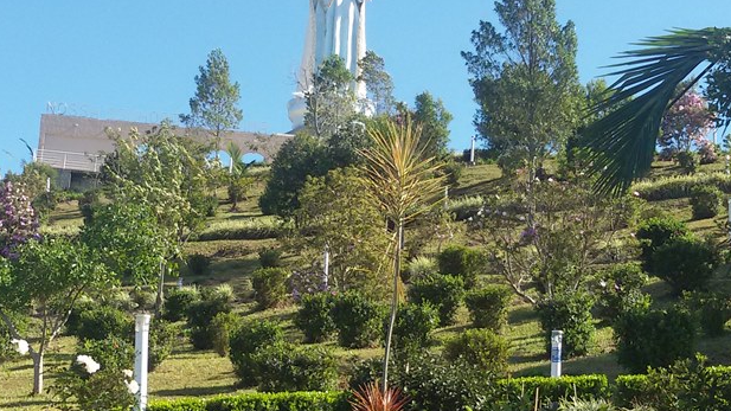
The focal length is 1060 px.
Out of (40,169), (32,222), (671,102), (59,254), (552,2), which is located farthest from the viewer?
(40,169)

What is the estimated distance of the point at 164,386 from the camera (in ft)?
54.3

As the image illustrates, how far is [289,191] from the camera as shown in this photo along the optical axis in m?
35.4

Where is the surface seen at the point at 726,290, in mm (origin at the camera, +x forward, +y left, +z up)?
(21239, -7142, -1692)

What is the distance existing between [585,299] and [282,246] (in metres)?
10.1

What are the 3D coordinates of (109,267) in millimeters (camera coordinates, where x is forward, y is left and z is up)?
(18213, 4435, -1067)

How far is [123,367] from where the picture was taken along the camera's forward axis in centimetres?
1338

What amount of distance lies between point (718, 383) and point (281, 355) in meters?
9.32

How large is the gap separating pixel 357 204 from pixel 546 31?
40.0 feet

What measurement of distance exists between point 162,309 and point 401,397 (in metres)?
15.2

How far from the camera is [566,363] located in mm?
16689

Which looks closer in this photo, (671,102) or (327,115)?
(671,102)

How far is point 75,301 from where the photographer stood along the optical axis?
61.2ft

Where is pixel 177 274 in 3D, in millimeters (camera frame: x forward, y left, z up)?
(30202, 5404, -1969)

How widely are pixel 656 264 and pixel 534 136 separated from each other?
10763 mm

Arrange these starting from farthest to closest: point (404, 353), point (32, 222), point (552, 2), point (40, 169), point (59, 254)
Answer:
point (40, 169)
point (552, 2)
point (32, 222)
point (59, 254)
point (404, 353)

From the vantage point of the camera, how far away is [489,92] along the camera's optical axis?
106ft

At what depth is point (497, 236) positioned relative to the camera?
898 inches

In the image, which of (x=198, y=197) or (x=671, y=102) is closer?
(x=671, y=102)

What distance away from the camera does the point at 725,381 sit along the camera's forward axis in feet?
20.8

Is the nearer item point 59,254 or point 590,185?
point 59,254

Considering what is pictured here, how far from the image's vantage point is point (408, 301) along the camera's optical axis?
20855mm

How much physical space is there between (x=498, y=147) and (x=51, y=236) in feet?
56.2
